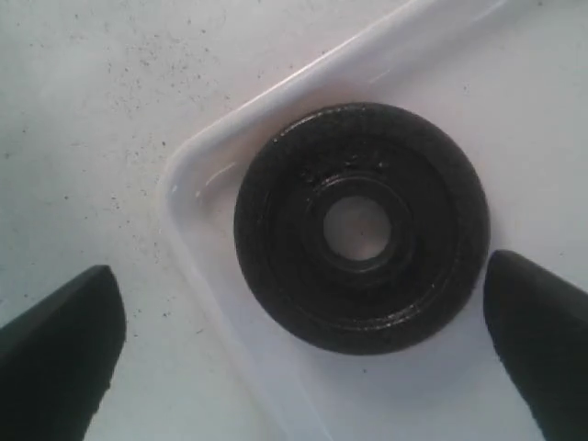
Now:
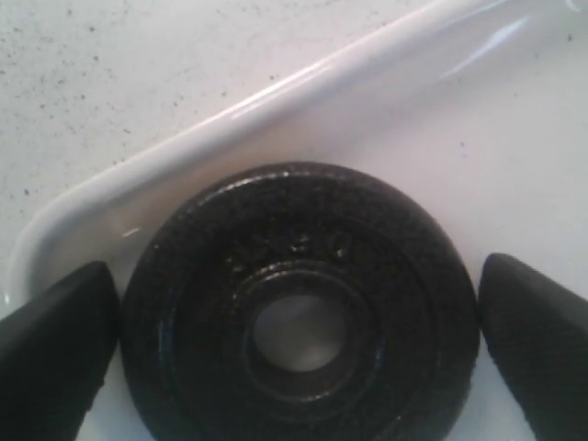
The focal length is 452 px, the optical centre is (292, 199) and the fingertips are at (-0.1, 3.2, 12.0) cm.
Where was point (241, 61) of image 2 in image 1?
[301, 43]
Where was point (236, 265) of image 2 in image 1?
[308, 178]
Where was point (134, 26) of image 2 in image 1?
[230, 27]
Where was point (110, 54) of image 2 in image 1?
[216, 46]
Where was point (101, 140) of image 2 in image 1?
[211, 104]
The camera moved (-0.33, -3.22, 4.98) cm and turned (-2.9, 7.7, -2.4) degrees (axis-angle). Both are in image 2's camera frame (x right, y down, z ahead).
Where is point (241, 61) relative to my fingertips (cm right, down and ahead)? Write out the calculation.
In image 1: (301, 43)
Lens distortion: small
Without the rotation = (301, 43) rotated by (2.9, -7.7, 2.4) degrees = (247, 15)
Disparity in y = 15 - 61 = -46 px
Pixels from centre = 15 - 199 = -184 px
Depth = (focal length * move down - pixels from centre * move ahead) / disparity = (452 * (-3.22) - (-184) * 4.98) / (-46) = (-1455.44 - (-916.32)) / (-46) = -539.12 / (-46) = 11.7 cm
Right of the camera = (x - centre x) * depth / focal length = (241 - 292) * 11.7 / 452 = -1.3 cm
Down from the camera = (y - centre y) * depth / focal length = (61 - 199) * 11.7 / 452 = -3.6 cm
Offset = (right, down, depth) - fingertips = (-1.3, -3.6, 11.7) - (-0.1, 3.2, 12.0) = (-1.2, -6.8, -0.3) cm
Between the fingers? no
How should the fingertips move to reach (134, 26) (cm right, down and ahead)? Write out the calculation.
In image 1: (230, 27)
Lens distortion: small
Without the rotation = (230, 27) rotated by (2.9, -7.7, 2.4) degrees = (173, -9)
Disparity in x = 173 - 134 = 39 px
Pixels from centre = 173 - 292 = -119 px
Depth = (focal length * move right - pixels from centre * move ahead) / disparity = (452 * (-0.33) - (-119) * 4.98) / 39 = (-149.16 - (-592.62)) / 39 = 443.46 / 39 = 11.4 cm
Right of the camera = (x - centre x) * depth / focal length = (134 - 292) * 11.4 / 452 = -4.0 cm
Down from the camera = (y - centre y) * depth / focal length = (26 - 199) * 11.4 / 452 = -4.4 cm
Offset = (right, down, depth) - fingertips = (-4.0, -4.4, 11.4) - (-0.1, 3.2, 12.0) = (-3.9, -7.6, -0.6) cm
Between the fingers? no
